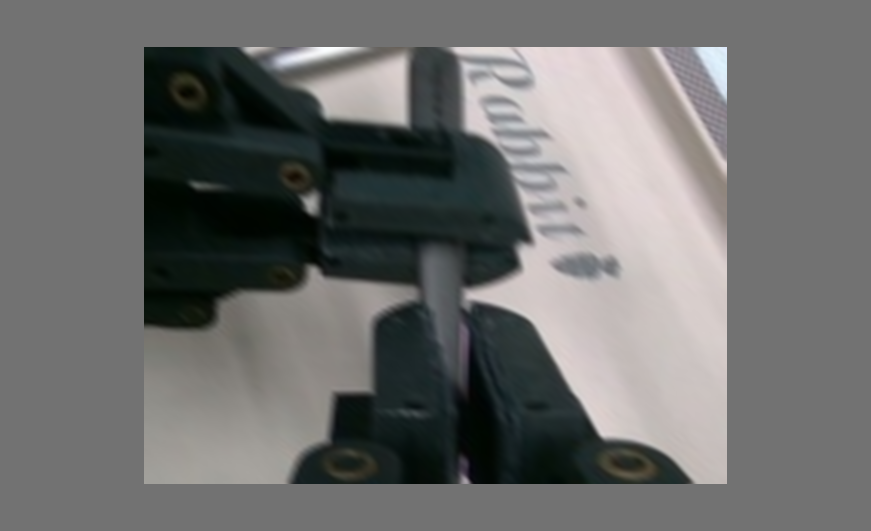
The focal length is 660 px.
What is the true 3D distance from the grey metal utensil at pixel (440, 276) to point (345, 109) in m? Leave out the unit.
0.126
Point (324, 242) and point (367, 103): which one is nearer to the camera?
point (324, 242)
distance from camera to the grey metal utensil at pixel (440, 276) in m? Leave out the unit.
0.119
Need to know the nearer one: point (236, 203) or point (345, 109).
point (236, 203)
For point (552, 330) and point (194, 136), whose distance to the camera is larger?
point (552, 330)
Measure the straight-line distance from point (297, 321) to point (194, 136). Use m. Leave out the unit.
0.105
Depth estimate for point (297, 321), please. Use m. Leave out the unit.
0.203
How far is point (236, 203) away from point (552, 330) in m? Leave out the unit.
0.107
